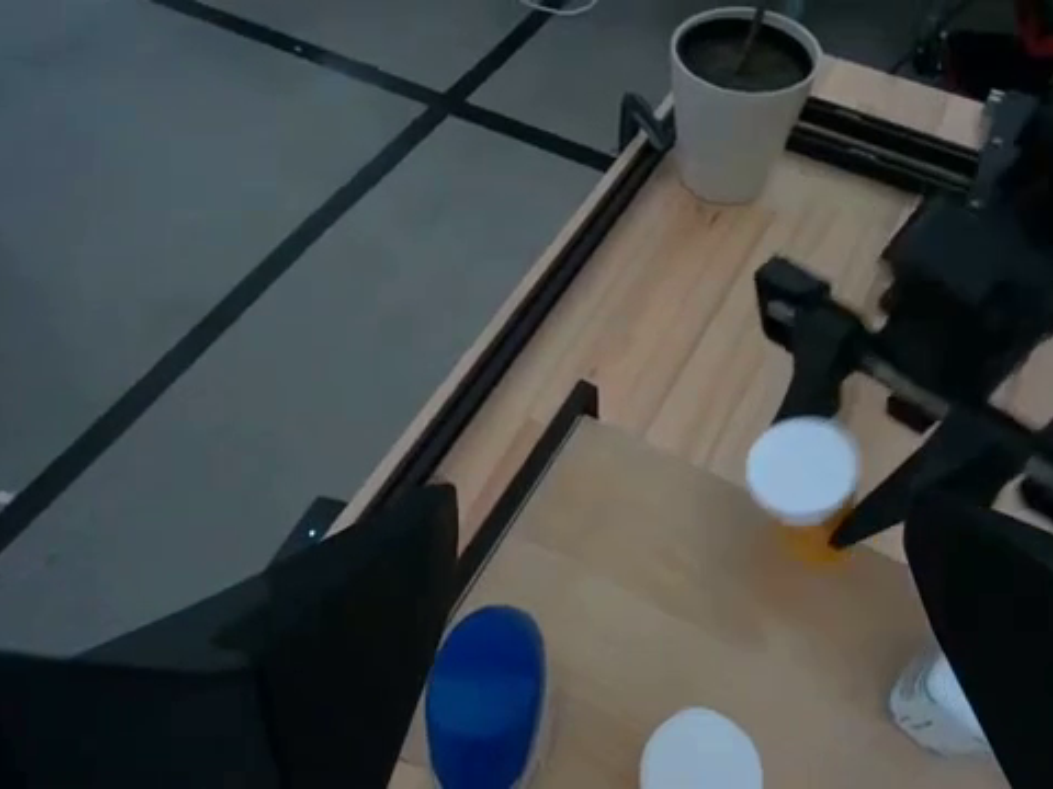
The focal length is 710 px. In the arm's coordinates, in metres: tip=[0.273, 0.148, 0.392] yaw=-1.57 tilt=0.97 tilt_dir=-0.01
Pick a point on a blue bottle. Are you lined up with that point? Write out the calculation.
Blue bottle: pixel (483, 691)
Spot straight below the gripper: (657, 748)
Gap right in the picture ≈ -0.060 m
Gap up in the picture ≈ 0.013 m
Picture right, in the arm's axes = (cos(yaw), sin(yaw)) = (cos(-1.57), sin(-1.57)) = (0.001, -1.000)
Picture up, in the arm's axes = (-sin(yaw), cos(yaw)) = (1.000, 0.001)
Move = gap right × picture right + gap up × picture up = -0.060 × (0.001, -1.000) + 0.013 × (1.000, 0.001) = (0.013, 0.060) m
Goal = tip + move = (0.273, 0.148) + (0.013, 0.060) = (0.286, 0.208) m
Length of the move = √(0.013² + 0.060²) = 0.061 m
Lined up (within 0.02 m)? 0.061 ≥ 0.02, so no
